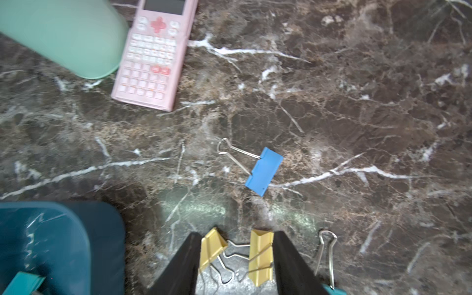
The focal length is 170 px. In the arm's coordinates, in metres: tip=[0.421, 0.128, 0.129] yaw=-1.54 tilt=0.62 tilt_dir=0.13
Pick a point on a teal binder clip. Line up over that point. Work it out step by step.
Teal binder clip: pixel (269, 161)
Spot straight below the gripper: (241, 206)
Gap right in the picture ≈ 0.035 m
Gap up in the picture ≈ 0.052 m
Picture right, in the arm's axes = (cos(yaw), sin(yaw)) = (cos(-1.54), sin(-1.54)) = (0.031, -1.000)
Picture up, in the arm's axes = (-sin(yaw), cos(yaw)) = (1.000, 0.031)
Move = gap right × picture right + gap up × picture up = 0.035 × (0.031, -1.000) + 0.052 × (1.000, 0.031) = (0.053, -0.033) m
Goal = tip + move = (0.421, 0.128) + (0.053, -0.033) = (0.474, 0.095) m
Distance to move = √(0.053² + (-0.033)²) = 0.062 m
Lined up before moving (within 0.02 m)? 0.062 ≥ 0.02, so no
